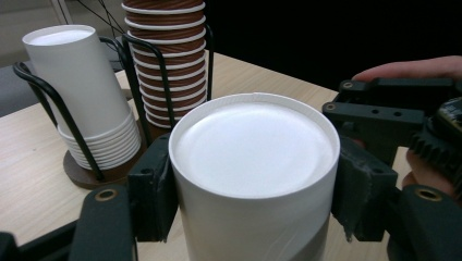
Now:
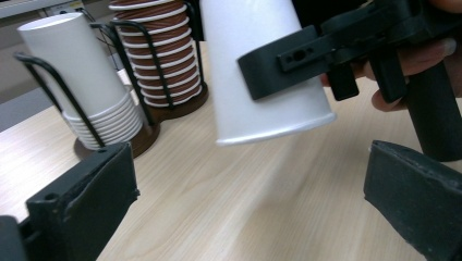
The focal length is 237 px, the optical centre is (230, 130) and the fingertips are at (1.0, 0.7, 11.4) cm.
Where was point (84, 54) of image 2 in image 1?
[90, 76]
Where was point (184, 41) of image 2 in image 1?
[198, 66]
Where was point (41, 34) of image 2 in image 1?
[47, 51]
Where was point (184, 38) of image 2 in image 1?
[199, 63]
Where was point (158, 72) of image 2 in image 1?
[165, 94]
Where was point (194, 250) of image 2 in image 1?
out of view
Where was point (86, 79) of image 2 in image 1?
[88, 101]
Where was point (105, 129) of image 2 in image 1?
[101, 151]
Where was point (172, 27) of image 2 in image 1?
[188, 53]
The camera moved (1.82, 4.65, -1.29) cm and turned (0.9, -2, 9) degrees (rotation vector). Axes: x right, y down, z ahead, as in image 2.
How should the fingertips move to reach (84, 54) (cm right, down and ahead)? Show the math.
Same point in image 1: (90, 76)
Lens distortion: small
With the camera's turn undone = (90, 76) rotated by (-0.9, 2, -9) degrees = (95, 102)
Shift in y = 102 - 54 = 48 px
Pixels from centre = 102 - 130 = -28 px
Depth = (focal length · move down - pixels from centre · move ahead) / shift = (237 · 4.65 - (-28) · (-1.29)) / 48 = (1102.05 - 36.12) / 48 = 1065.93 / 48 = 22.2 cm
Right of the camera ≈ -13.9 cm
Down from the camera ≈ -7.2 cm
From the fingertips = (right, down, depth) - fingertips = (-13.9, -7.2, 22.2) - (1.0, 0.7, 11.4) = (-14.9, -7.9, 10.8) cm
Between the fingers? no
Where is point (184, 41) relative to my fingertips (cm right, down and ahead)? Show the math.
Same point in image 1: (198, 66)
Lens distortion: small
With the camera's turn undone = (198, 66) rotated by (-0.9, 2, -9) degrees = (197, 75)
Shift in y = 75 - 41 = 34 px
Pixels from centre = 75 - 130 = -55 px
Depth = (focal length · move down - pixels from centre · move ahead) / shift = (237 · 4.65 - (-55) · (-1.29)) / 34 = (1102.05 - 70.95) / 34 = 1031.1 / 34 = 30.3 cm
Right of the camera = (x - centre x) · depth / focal length = (184 - 230) · 30.3 / 237 = -5.9 cm
Down from the camera = (y - centre y) · depth / focal length = (41 - 130) · 30.3 / 237 = -11.4 cm
From the fingertips = (right, down, depth) - fingertips = (-5.9, -11.4, 30.3) - (1.0, 0.7, 11.4) = (-6.9, -12.1, 18.9) cm
Between the fingers? no
